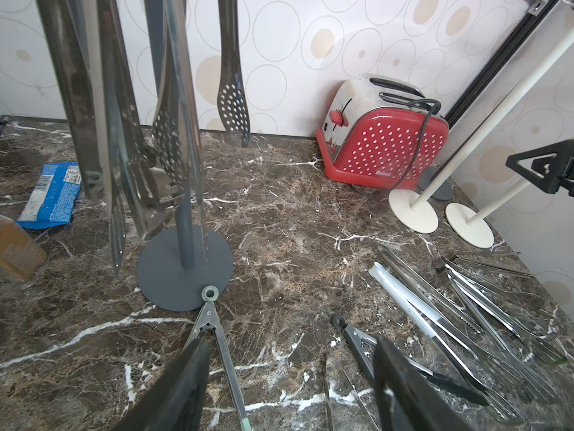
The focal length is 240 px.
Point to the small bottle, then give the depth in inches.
I can't tell, because I don't see any small bottle.

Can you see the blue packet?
yes

